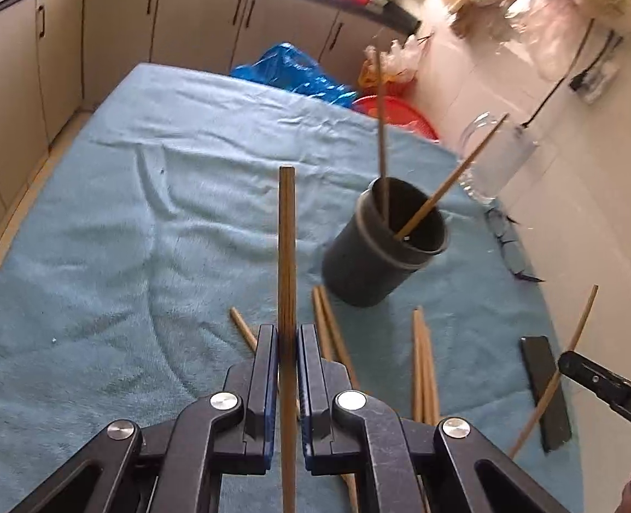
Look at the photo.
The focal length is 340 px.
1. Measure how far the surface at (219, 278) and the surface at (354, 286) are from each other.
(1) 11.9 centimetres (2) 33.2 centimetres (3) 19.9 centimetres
1
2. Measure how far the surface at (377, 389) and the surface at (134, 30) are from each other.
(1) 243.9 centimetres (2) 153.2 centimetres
2
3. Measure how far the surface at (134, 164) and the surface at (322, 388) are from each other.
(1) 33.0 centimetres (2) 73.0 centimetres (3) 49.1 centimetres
1
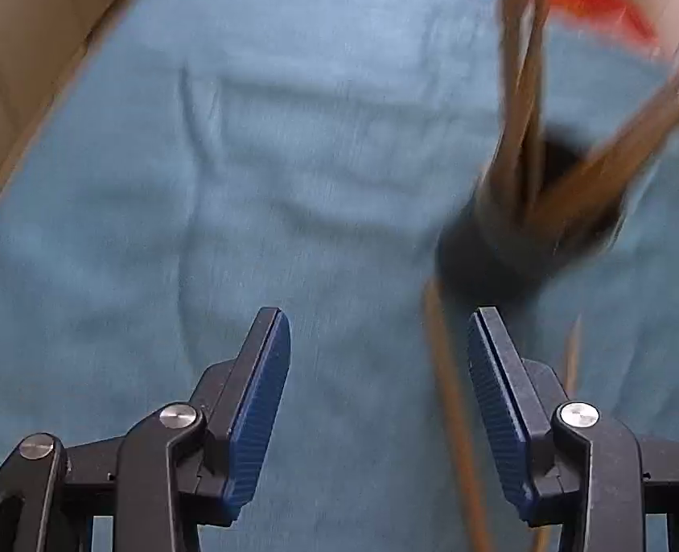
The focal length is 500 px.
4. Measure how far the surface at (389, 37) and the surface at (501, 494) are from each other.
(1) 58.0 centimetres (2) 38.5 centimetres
2
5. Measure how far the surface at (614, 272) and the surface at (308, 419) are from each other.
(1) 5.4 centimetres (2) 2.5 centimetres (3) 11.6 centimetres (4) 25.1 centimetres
4
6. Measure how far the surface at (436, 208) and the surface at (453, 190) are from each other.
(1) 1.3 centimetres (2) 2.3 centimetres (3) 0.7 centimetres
2
